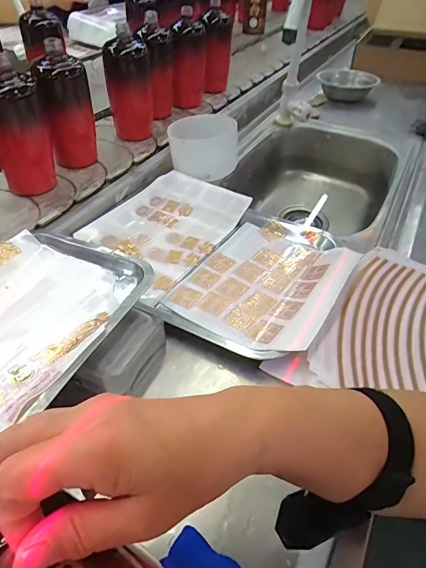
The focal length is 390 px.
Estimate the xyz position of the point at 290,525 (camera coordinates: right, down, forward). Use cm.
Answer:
(5.5, 16.9, 27.2)

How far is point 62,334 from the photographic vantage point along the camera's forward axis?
39.2 cm

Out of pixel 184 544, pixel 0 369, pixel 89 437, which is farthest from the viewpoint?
pixel 0 369

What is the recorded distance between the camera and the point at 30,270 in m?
0.453

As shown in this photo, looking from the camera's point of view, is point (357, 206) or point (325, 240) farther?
point (357, 206)

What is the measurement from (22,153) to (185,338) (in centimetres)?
38.4

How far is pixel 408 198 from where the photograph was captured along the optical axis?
2.433ft

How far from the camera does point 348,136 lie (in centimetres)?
94.5

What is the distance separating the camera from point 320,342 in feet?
1.429

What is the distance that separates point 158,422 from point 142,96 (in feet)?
2.326

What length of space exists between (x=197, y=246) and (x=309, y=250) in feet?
0.559

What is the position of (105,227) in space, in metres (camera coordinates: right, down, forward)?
(-0.163, -0.085, 0.589)

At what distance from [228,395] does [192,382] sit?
0.644ft

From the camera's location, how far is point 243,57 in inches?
51.13

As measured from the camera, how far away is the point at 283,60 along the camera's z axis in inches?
45.71

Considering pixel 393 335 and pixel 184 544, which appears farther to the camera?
pixel 393 335

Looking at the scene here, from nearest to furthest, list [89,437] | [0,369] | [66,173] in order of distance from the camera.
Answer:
[89,437] < [0,369] < [66,173]

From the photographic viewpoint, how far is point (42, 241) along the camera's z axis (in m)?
0.496

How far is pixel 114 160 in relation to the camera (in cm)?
72.3

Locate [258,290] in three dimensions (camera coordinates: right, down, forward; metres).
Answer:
(0.060, 0.008, 0.515)

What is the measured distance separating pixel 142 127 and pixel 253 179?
28.8 cm

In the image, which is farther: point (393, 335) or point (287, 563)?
point (393, 335)

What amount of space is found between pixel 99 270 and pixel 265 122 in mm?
669
